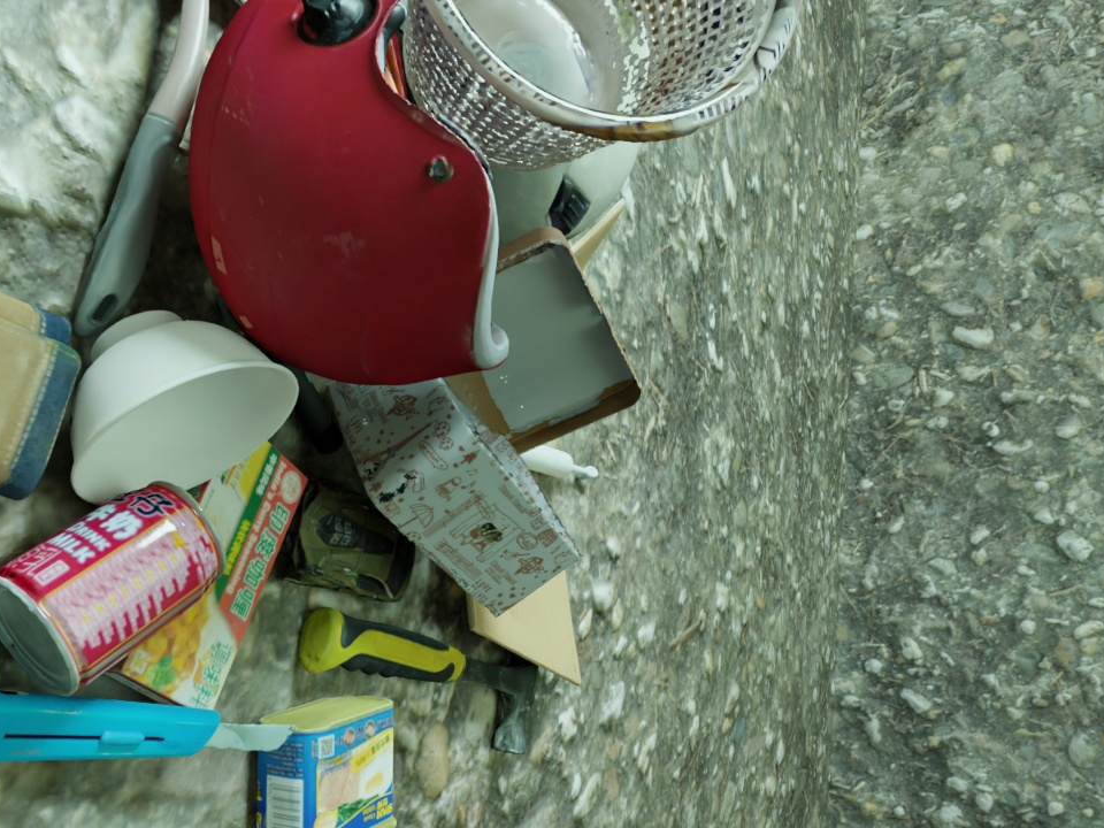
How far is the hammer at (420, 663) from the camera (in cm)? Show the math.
Opposite edges: (298, 645), (530, 711)
Actual span across the view ≈ 18.8 cm
Span in pixels = √((530 − 298)² + (711 − 645)²) = 241 px
Focal length ≈ 1060 px
Distance from the camera = focal length × actual span ÷ span in pixels = 1060 × 18.8 ÷ 241 = 82.7 cm
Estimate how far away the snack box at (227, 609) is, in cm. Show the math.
Opposite edges: (273, 446), (156, 700)
Actual span across the view ≈ 15.9 cm
Span in pixels = √((273 − 156)² + (700 − 446)²) = 280 px
Distance from the camera = focal length × actual span ÷ span in pixels = 1060 × 15.9 ÷ 280 = 60.2 cm
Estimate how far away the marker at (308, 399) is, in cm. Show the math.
Opposite edges: (217, 296), (326, 454)
Actual span across the view ≈ 12.0 cm
Span in pixels = √((326 − 217)² + (454 − 296)²) = 192 px
Distance from the camera = focal length × actual span ÷ span in pixels = 1060 × 12.0 ÷ 192 = 66.2 cm
